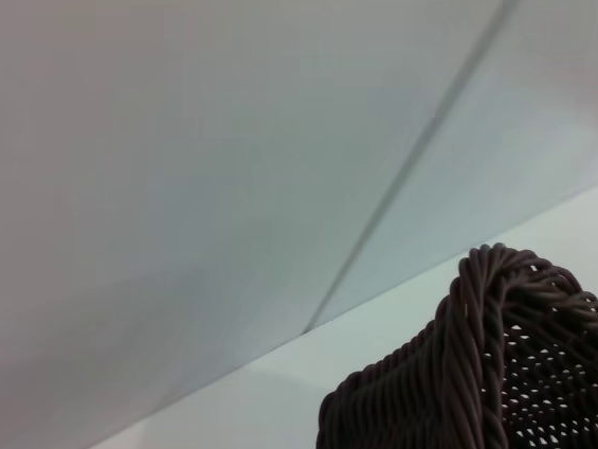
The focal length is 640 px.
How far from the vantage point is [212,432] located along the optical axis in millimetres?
397

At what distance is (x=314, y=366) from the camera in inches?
17.90

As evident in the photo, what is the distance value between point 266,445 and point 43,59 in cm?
29.2

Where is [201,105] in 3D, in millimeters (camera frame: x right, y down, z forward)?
(-35, -42, 231)

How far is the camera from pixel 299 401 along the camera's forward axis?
0.431m

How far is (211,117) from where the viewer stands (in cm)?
23.9

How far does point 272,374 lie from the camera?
44.1 cm

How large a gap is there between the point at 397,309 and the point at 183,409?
0.652 ft

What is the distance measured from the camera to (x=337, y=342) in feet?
1.569

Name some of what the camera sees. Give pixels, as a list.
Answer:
- basket [511, 396]

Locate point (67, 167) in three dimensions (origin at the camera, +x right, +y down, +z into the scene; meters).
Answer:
(-0.077, -0.019, 0.215)

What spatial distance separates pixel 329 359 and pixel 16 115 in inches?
12.64

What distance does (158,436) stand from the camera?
38.6cm

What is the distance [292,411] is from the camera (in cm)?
42.4

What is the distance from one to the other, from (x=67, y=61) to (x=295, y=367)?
12.16 inches
